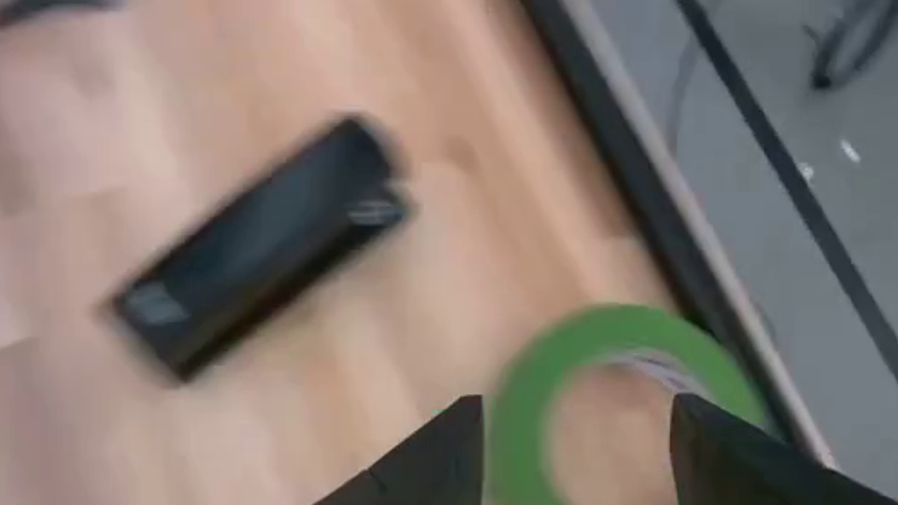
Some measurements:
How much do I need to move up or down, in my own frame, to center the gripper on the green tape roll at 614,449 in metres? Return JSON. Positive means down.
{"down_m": 0.091}
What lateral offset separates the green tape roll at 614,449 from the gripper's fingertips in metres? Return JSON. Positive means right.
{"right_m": 0.029}
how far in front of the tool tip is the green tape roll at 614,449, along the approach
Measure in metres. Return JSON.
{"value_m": 0.130}
